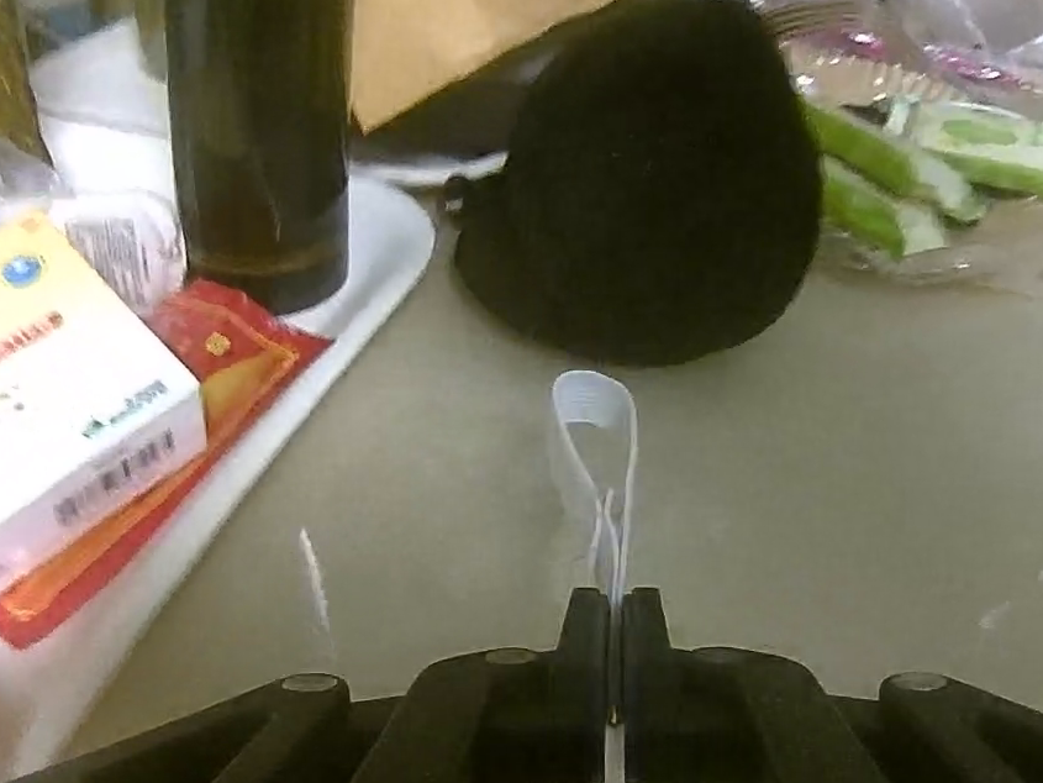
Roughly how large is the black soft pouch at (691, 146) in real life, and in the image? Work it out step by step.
True span ~ 13.4 cm
Endpoints: (559, 351), (768, 29)
Span in pixels = sqrt((768 - 559)**2 + (351 - 29)**2) = 384 px
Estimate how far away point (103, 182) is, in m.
0.336
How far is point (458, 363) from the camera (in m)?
0.298
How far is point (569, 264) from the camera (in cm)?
28.3
